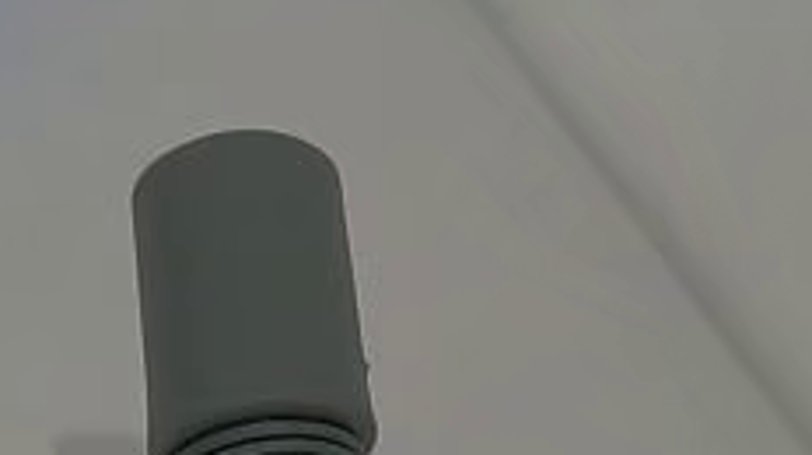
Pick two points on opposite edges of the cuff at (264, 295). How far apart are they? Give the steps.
Real span ≈ 2.9 cm
Edge pixels: (140, 308), (356, 286)
Span in pixels = √((356 − 140)² + (308 − 286)²) = 217 px
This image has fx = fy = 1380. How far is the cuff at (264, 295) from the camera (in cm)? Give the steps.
Distance = focal length × real span / span in pixels = 1380 × 2.9 / 217 = 18.4 cm
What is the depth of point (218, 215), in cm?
18.2
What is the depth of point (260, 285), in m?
0.178
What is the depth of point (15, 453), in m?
0.317
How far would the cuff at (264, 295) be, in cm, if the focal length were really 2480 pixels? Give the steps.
Distance = focal length × real span / span in pixels = 2480 × 2.9 / 217 = 33.1 cm
